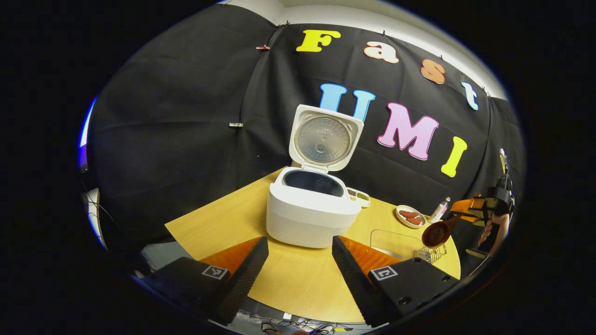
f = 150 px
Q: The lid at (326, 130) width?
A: 23.8 cm
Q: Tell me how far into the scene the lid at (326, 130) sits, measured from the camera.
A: 49.5 cm
